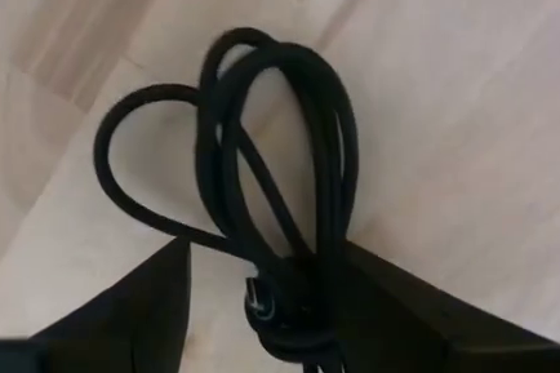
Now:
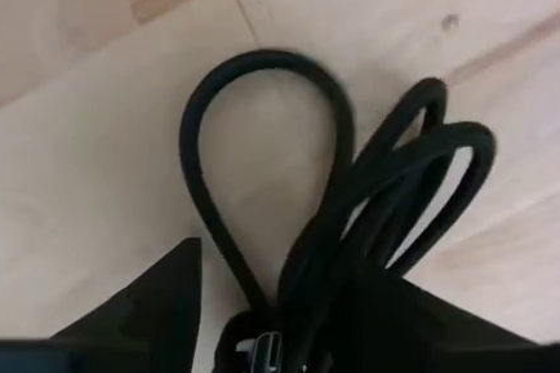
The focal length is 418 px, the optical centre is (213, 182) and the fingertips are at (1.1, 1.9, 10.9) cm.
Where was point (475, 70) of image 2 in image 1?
[338, 26]
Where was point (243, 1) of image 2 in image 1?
[141, 60]
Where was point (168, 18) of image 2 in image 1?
[99, 99]
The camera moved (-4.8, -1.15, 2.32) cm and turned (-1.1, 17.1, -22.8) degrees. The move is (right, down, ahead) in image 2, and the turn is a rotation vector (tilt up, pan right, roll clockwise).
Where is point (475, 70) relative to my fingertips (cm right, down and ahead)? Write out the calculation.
In image 1: (338, 26)
Lens distortion: small
Corrected for the turn = (338, 26) rotated by (1.1, -17.1, 22.8) degrees = (262, 60)
Parallax in x = 262 - 475 = -213 px
Pixels from centre = 262 - 213 = 49 px
Depth = (focal length * move right - pixels from centre * move ahead) / parallax = (418 * (-4.8) - 49 * 2.32) / (-213) = (-2006.4 - 113.68) / (-213) = -2120.08 / (-213) = 10.0 cm
Right of the camera = (x - centre x) * depth / focal length = (475 - 213) * 10.0 / 418 = 6.3 cm
Down from the camera = (y - centre y) * depth / focal length = (70 - 182) * 10.0 / 418 = -2.7 cm
From the fingertips = (right, down, depth) - fingertips = (6.3, -2.7, 10.0) - (1.1, 1.9, 10.9) = (5.2, -4.6, -0.9) cm
Is that point where the fingertips would close? no
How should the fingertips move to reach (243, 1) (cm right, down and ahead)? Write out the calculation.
In image 1: (141, 60)
Lens distortion: small
Corrected for the turn = (141, 60) rotated by (1.1, -17.1, 22.8) degrees = (66, -5)
Parallax in x = 66 - 243 = -177 px
Pixels from centre = 66 - 213 = -147 px
Depth = (focal length * move right - pixels from centre * move ahead) / parallax = (418 * (-4.8) - (-147) * 2.32) / (-177) = (-2006.4 - (-341.04)) / (-177) = -1665.36 / (-177) = 9.4 cm
Right of the camera = (x - centre x) * depth / focal length = (243 - 213) * 9.4 / 418 = 0.7 cm
Down from the camera = (y - centre y) * depth / focal length = (1 - 182) * 9.4 / 418 = -4.1 cm
From the fingertips = (right, down, depth) - fingertips = (0.7, -4.1, 9.4) - (1.1, 1.9, 10.9) = (-0.4, -6.0, -1.5) cm
Is that point where the fingertips would close? no
